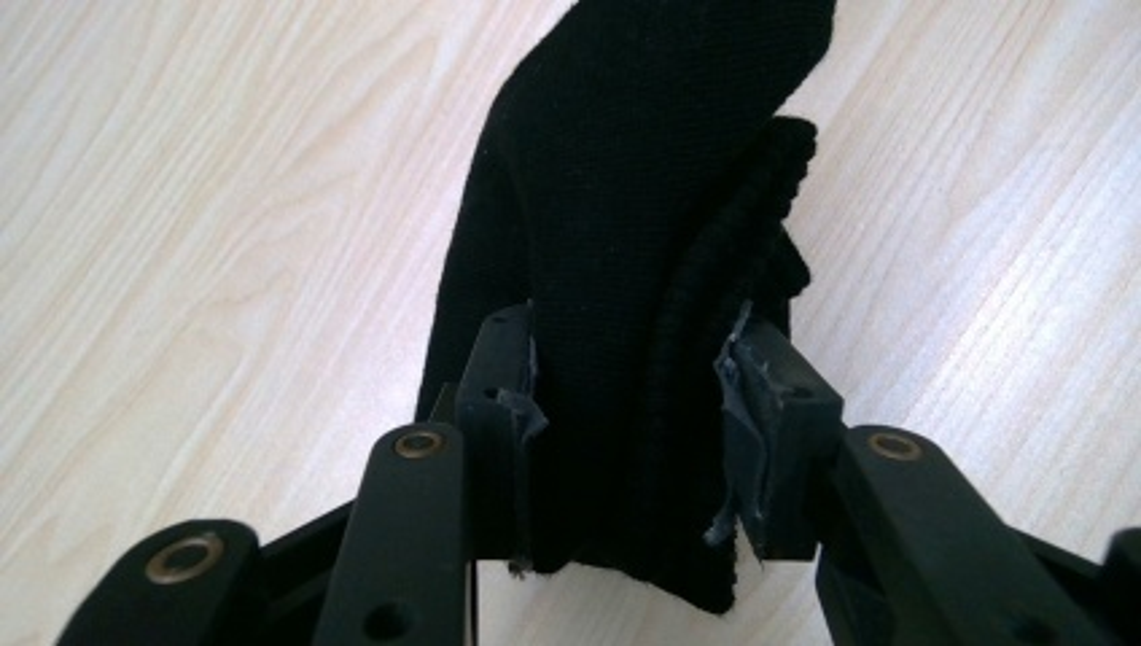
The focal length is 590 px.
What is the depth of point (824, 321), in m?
0.154
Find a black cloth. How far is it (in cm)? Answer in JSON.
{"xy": [639, 168], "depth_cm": 8.4}
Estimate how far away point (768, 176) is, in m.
0.088
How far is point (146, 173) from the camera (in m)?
0.225
